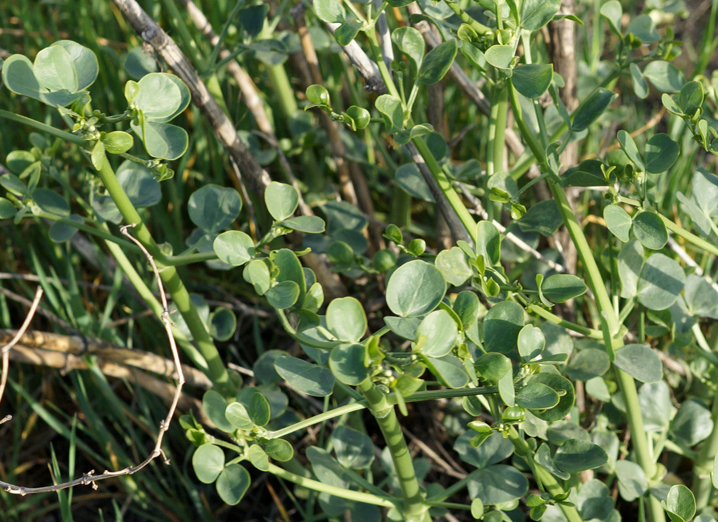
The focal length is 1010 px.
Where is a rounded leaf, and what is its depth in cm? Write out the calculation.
Pixel: (497, 485)
Opposite edges: (467, 486), (528, 483)
Apparent size = √((528 - 467)² + (486 - 483)²) = 61 px
Physical size ≈ 2.7 cm
Distance = focal length × physical size / apparent size = 1010 × 2.7 / 61 = 44.7 cm
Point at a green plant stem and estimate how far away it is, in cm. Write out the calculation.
Pixel: (170, 281)
Opposite edges: (103, 165), (232, 393)
Apparent size = √((232 - 103)² + (393 - 165)²) = 262 px
Physical size ≈ 11.7 cm
Distance = focal length × physical size / apparent size = 1010 × 11.7 / 262 = 45.1 cm
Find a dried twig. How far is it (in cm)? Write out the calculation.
Pixel: (509, 235)
Opposite edges: (459, 186), (565, 270)
Apparent size = √((565 - 459)² + (270 - 186)²) = 135 px
Physical size ≈ 6.7 cm
Distance = focal length × physical size / apparent size = 1010 × 6.7 / 135 = 50.1 cm
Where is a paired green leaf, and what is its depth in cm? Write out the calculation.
Pixel: (415, 289)
Opposite edges: (388, 304), (441, 273)
Apparent size = √((441 - 388)² + (304 - 273)²) = 61 px
Physical size ≈ 2.2 cm
Distance = focal length × physical size / apparent size = 1010 × 2.2 / 61 = 36.4 cm
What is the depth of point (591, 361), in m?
0.463
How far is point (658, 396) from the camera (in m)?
0.493
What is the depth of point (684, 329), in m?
0.471
